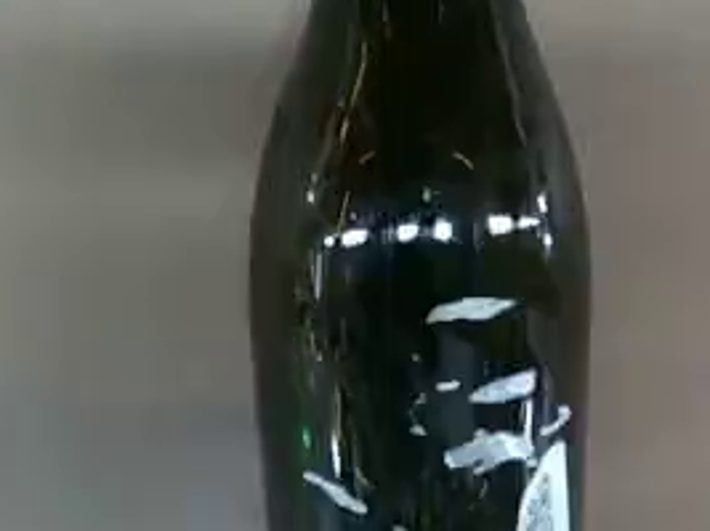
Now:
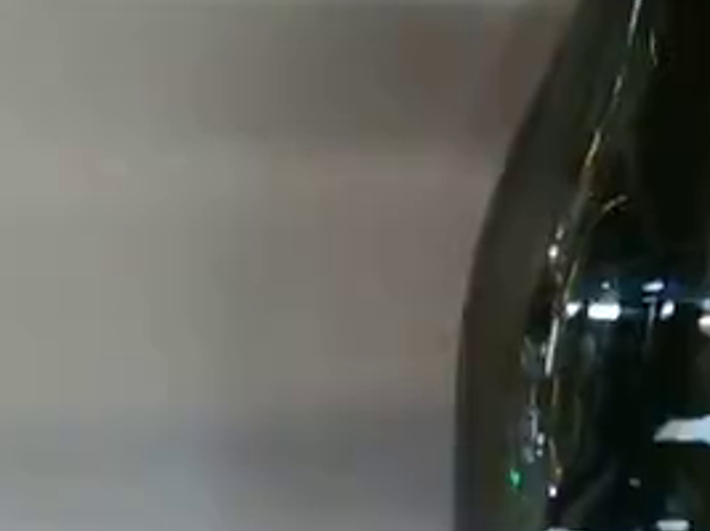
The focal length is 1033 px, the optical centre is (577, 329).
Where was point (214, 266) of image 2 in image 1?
[22, 280]
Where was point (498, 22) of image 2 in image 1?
[244, 61]
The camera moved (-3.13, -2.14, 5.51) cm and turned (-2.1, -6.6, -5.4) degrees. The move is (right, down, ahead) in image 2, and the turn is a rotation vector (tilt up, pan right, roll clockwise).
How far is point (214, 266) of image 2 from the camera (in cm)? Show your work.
In image 1: (22, 280)
Lens distortion: small
Without the rotation = (22, 280) rotated by (2.1, 6.6, 5.4) degrees = (174, 201)
Disparity in y = 201 - 266 = -65 px
Pixels from centre = 201 - 329 = -128 px
Depth = (focal length * move down - pixels from centre * move ahead) / disparity = (1033 * (-2.14) - (-128) * 5.51) / (-65) = (-2210.62 - (-705.28)) / (-65) = -1505.34 / (-65) = 23.2 cm
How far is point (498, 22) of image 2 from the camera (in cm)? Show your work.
In image 1: (244, 61)
Lens distortion: small
Without the rotation = (244, 61) rotated by (2.1, 6.6, 5.4) degrees = (396, 4)
Disparity in x = 396 - 498 = -102 px
Pixels from centre = 396 - 577 = -181 px
Depth = (focal length * move right - pixels from centre * move ahead) / disparity = (1033 * (-3.13) - (-181) * 5.51) / (-102) = (-3233.29 - (-997.31)) / (-102) = -2235.98 / (-102) = 21.9 cm
